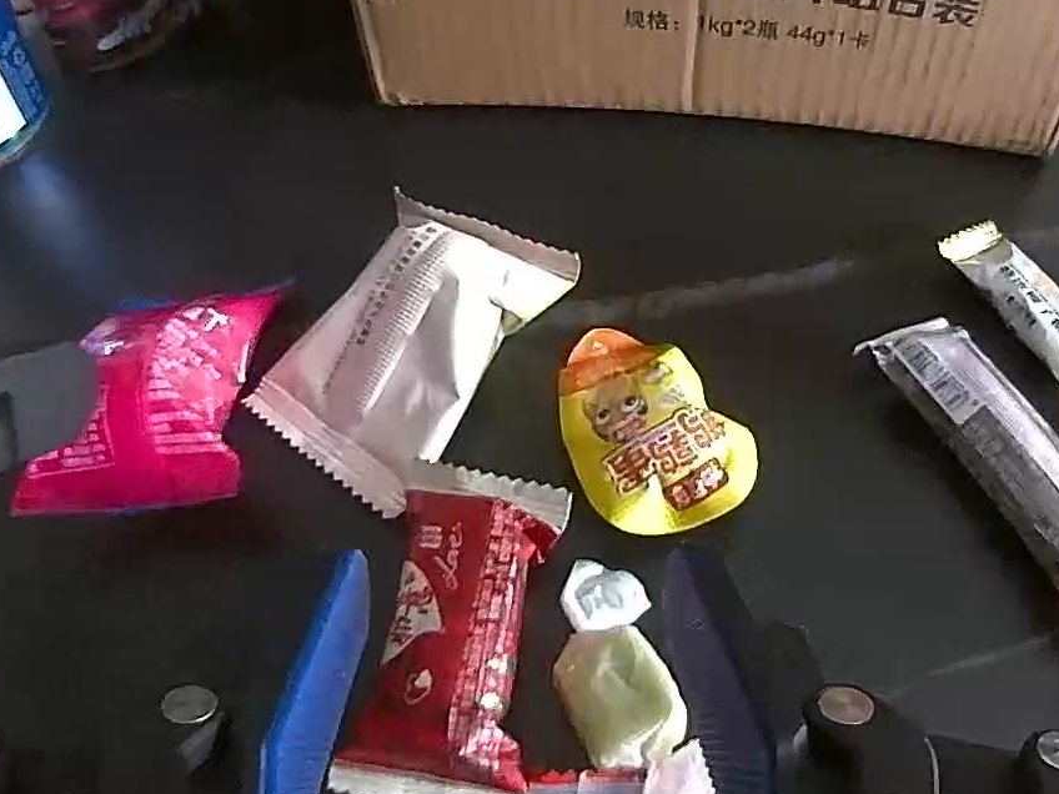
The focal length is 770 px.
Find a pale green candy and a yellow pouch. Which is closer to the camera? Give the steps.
Pale green candy: at (618, 678), depth ≈ 12.4 cm
Yellow pouch: at (656, 435), depth ≈ 14.7 cm
Comparison: 12.4 < 14.7
Closer: pale green candy
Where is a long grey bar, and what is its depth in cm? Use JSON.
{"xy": [1024, 491], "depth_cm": 13.2}
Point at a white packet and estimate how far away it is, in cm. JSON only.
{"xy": [412, 347], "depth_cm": 16.6}
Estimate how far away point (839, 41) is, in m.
0.20
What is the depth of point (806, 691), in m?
0.08
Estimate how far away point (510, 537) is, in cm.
13.7
